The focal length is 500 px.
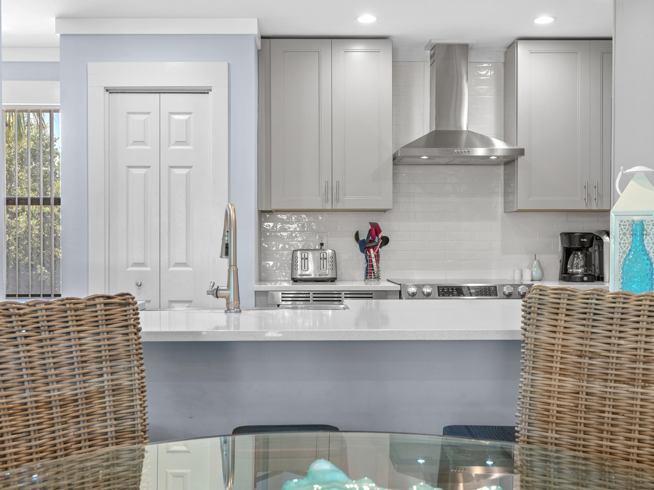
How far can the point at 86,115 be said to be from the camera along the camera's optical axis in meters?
3.26

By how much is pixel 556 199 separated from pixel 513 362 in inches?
91.2

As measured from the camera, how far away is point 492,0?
10.2 ft

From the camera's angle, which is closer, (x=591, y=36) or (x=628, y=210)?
(x=628, y=210)

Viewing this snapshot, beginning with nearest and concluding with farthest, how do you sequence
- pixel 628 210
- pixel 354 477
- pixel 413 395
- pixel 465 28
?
pixel 354 477 < pixel 628 210 < pixel 413 395 < pixel 465 28

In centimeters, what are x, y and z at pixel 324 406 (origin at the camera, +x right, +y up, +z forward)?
(-1, -55, 172)

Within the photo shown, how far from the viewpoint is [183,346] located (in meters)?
1.68

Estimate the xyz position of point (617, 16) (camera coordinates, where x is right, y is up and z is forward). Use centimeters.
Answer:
(104, 82, 183)

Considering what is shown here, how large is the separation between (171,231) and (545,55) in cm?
296

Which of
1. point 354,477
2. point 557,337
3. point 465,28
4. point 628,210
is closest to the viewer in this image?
point 354,477

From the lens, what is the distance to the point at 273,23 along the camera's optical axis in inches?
133

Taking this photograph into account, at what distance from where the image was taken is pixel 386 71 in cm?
363

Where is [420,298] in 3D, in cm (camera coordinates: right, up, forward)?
(64, -36, 344)

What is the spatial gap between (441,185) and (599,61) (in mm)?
1419

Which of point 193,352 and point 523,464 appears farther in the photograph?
point 193,352

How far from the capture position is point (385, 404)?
1723 millimetres

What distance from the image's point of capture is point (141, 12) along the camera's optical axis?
3.17 m

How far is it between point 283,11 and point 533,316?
2.76 metres

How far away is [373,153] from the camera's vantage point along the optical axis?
363 cm

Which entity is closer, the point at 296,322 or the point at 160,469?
the point at 160,469

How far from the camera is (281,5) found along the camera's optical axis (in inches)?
122

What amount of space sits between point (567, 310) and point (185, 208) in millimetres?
2712

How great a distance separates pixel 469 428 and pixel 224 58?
9.04 ft
